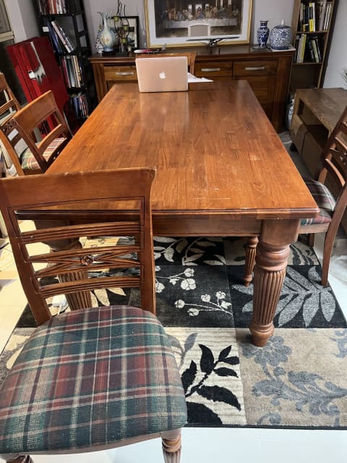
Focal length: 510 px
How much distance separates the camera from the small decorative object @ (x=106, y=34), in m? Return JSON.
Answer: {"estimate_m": 3.773}
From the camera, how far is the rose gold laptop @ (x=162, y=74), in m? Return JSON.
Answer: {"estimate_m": 2.735}
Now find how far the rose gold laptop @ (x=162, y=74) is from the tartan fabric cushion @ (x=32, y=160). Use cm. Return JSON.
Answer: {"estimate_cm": 87.7}
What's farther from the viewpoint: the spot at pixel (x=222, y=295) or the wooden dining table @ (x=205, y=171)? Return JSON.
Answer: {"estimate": "spot at pixel (x=222, y=295)"}
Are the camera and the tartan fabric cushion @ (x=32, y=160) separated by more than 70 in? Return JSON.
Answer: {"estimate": true}
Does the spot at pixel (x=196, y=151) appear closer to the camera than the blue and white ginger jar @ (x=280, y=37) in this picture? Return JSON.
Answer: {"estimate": true}
